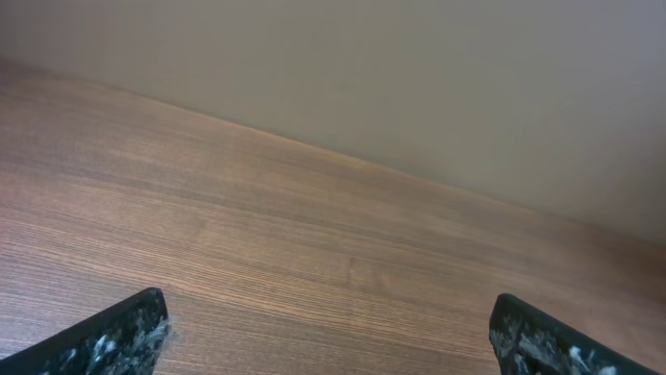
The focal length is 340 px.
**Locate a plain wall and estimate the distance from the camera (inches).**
(417, 72), 22.6 inches

